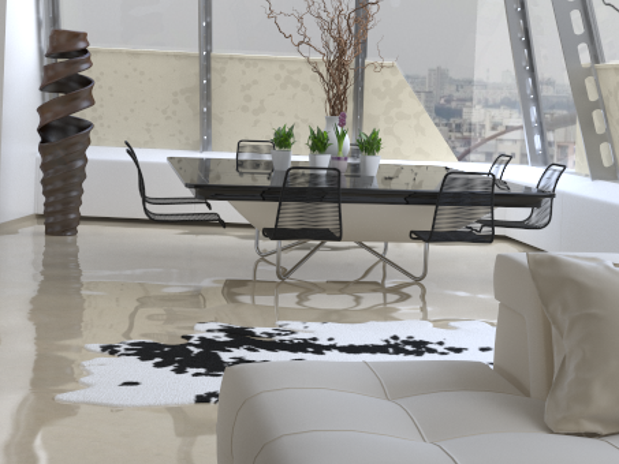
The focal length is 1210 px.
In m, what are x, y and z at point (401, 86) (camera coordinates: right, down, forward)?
(0.92, -1.46, 12.12)

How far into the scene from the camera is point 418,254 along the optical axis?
34.8 feet

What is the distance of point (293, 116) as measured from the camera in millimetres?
12357

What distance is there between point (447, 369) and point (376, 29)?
27.7 ft

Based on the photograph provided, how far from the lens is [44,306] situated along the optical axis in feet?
24.9

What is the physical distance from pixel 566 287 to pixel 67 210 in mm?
8103

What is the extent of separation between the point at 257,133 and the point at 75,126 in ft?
6.54

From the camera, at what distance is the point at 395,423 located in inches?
132

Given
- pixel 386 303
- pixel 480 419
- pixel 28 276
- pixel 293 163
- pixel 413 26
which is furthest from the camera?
pixel 413 26

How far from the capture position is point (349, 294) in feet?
27.5

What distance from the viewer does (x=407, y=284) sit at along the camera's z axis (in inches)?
350

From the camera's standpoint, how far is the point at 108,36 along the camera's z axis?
12300 mm

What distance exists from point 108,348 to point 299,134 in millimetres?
6311

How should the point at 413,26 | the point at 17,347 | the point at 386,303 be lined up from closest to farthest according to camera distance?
the point at 17,347
the point at 386,303
the point at 413,26

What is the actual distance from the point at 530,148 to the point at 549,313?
8796mm

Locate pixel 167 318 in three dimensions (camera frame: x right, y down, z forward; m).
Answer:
(-0.82, 0.50, 7.30)

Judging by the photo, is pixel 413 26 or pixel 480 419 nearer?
pixel 480 419

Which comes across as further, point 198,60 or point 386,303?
point 198,60

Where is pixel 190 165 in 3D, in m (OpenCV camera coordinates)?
(-0.91, -0.52, 9.53)

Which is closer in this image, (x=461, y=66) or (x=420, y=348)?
(x=420, y=348)

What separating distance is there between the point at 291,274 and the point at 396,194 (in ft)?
4.88

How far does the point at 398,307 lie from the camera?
7.90m

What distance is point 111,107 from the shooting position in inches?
492
